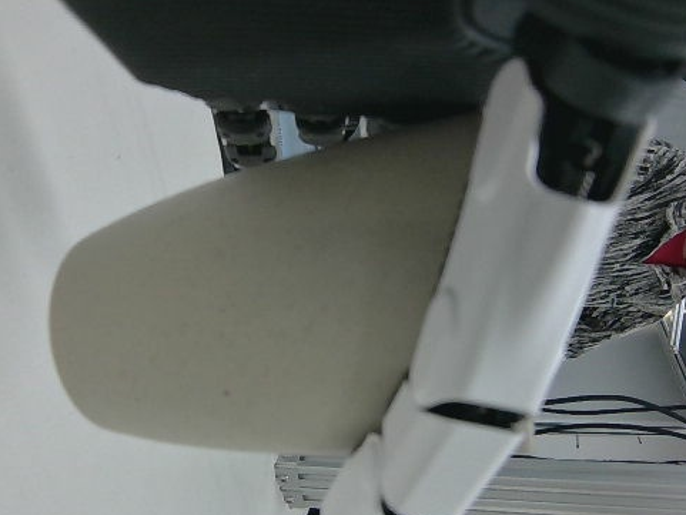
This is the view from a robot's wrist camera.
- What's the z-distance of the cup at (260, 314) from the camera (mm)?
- It's about 115 mm away.
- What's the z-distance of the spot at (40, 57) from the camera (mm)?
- It's about 349 mm away.
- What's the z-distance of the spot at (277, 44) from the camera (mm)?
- It's about 89 mm away.
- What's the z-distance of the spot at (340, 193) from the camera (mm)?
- It's about 116 mm away.
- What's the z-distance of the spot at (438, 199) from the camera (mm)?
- It's about 108 mm away.
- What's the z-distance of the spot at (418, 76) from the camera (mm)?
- It's about 95 mm away.
